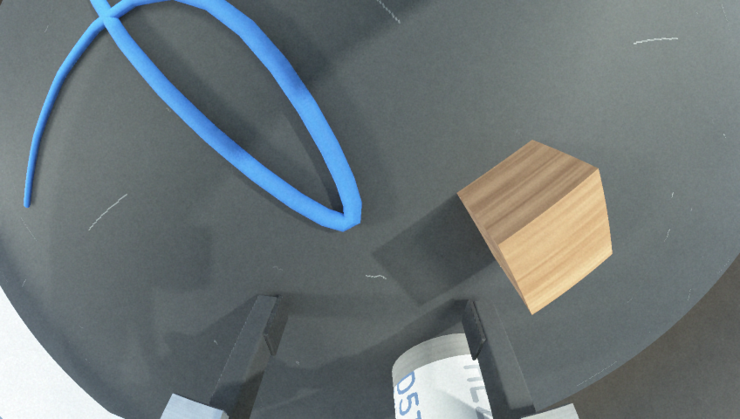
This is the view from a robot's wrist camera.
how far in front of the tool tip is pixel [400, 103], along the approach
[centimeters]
0.6
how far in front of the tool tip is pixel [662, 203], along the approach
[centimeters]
1.4
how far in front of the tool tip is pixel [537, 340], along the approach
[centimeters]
0.9
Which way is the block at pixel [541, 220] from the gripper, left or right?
right
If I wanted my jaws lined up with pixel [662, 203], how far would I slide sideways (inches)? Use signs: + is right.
7.2
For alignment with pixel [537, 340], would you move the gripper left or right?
right
